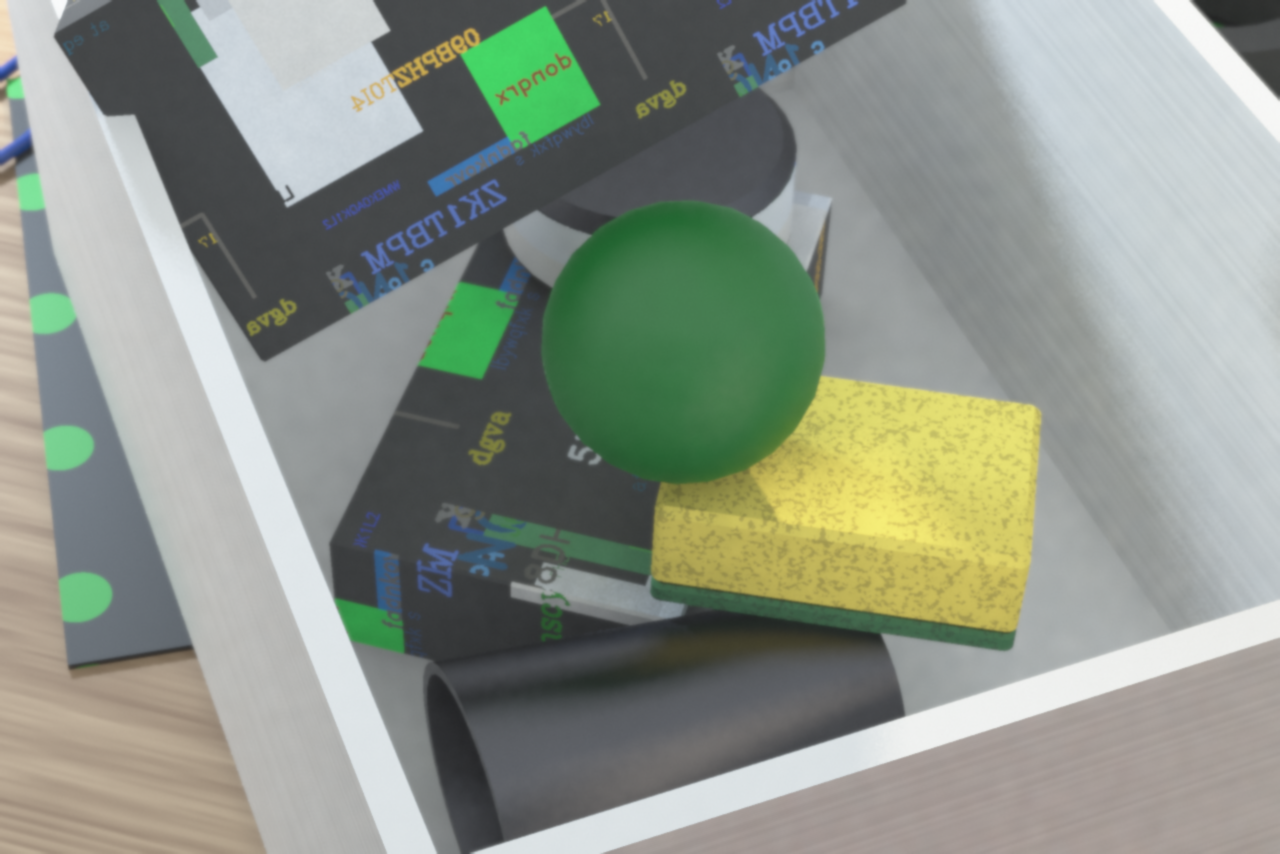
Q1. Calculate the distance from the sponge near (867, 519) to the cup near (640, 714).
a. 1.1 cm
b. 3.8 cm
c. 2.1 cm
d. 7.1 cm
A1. d. 7.1 cm

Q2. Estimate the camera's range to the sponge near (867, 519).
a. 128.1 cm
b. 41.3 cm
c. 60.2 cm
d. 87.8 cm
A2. c. 60.2 cm

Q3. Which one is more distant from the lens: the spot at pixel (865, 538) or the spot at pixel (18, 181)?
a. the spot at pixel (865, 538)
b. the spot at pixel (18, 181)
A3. b. the spot at pixel (18, 181)

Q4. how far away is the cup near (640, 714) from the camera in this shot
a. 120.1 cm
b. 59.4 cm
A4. b. 59.4 cm

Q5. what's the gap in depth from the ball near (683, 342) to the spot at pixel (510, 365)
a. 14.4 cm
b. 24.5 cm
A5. a. 14.4 cm

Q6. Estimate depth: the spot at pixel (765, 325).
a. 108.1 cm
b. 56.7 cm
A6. b. 56.7 cm

